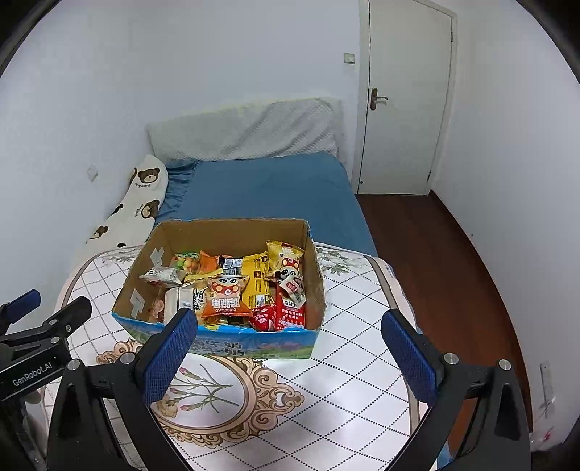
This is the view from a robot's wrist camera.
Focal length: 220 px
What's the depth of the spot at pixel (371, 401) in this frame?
26.2 cm.
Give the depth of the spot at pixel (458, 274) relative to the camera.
119.8 cm.
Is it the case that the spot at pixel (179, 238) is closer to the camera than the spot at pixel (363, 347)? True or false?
False.
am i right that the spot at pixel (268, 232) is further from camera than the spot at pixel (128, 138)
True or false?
False.
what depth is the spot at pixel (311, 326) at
34.2 cm.
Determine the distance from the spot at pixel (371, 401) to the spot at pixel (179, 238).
48.0 cm.
